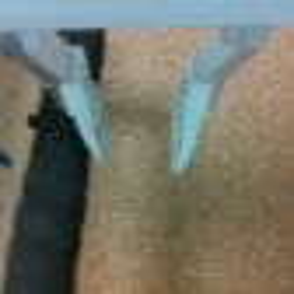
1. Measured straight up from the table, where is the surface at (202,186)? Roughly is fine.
0 inches
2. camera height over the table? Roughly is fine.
12 inches
